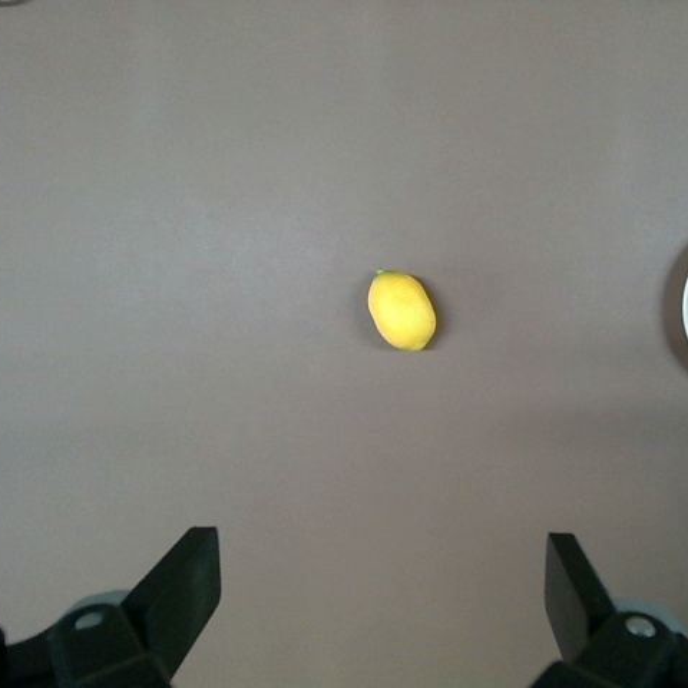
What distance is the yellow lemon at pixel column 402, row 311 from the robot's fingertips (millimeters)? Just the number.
405
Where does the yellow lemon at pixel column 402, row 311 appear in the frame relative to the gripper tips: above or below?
above
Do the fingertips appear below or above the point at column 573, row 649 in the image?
above
